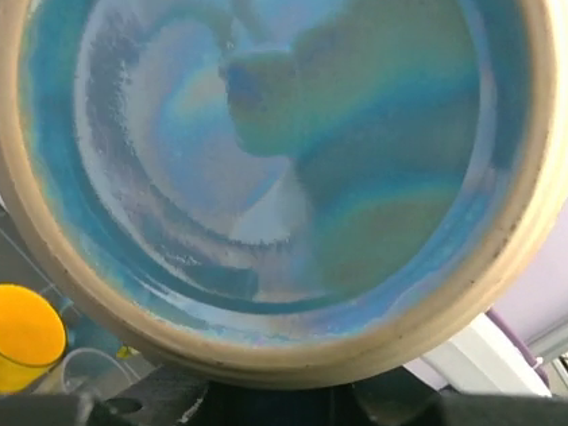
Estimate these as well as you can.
> Give the depth of point (185, 270) relative to the camera.
8.7cm
> Give the depth of point (278, 332) relative to the camera.
8.3cm
> Give the depth of point (352, 209) relative to the camera.
8.1cm
> Give the depth of point (547, 86) relative to the camera.
7.1cm
